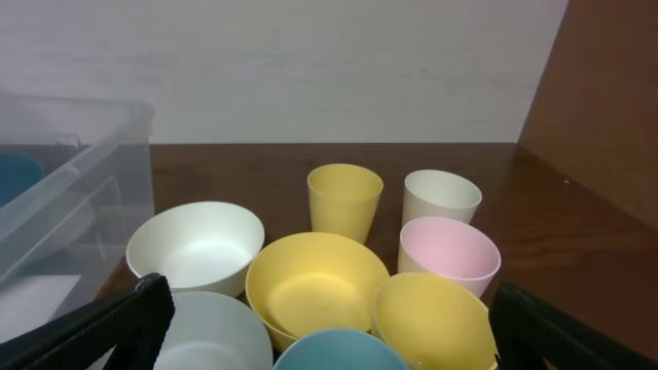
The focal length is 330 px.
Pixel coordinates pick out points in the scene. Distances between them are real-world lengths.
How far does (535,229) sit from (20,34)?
77.1 cm

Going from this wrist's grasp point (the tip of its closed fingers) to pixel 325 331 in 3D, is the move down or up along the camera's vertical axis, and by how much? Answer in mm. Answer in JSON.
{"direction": "down", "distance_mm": 48}

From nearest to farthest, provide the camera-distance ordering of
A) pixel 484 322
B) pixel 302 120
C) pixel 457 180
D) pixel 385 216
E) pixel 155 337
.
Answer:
pixel 155 337
pixel 484 322
pixel 457 180
pixel 385 216
pixel 302 120

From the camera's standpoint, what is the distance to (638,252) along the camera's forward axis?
411 mm

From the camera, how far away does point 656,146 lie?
455 mm

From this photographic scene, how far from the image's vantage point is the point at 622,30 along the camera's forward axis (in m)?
0.501

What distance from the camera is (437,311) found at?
0.780 feet

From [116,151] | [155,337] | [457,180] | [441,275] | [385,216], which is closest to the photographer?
[155,337]

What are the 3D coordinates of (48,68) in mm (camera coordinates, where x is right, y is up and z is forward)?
(-422, 176, 503)

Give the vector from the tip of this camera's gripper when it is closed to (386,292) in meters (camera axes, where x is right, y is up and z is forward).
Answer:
(0.041, -0.040, 0.134)

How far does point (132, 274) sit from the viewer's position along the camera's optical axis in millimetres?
324

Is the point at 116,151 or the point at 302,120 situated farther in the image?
the point at 302,120

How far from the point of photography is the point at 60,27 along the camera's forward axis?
480 millimetres

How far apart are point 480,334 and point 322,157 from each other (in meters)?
0.413

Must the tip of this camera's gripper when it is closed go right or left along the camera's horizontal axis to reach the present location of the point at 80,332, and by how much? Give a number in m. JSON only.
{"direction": "left", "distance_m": 0.050}

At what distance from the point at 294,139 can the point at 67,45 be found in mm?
374

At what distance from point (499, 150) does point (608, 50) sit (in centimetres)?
22.6

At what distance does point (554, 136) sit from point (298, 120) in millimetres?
477

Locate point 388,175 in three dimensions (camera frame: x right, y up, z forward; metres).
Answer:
(0.101, 0.014, 0.546)

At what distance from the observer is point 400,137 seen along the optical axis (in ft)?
2.171

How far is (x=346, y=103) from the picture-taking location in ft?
1.998

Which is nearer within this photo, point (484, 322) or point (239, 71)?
point (484, 322)

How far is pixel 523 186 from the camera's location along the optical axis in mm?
543

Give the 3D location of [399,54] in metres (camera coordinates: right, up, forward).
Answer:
(0.128, 0.225, 0.582)

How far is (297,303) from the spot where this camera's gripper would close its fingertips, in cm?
22.8

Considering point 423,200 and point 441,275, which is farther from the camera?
point 423,200

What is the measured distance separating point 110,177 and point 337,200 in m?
0.203
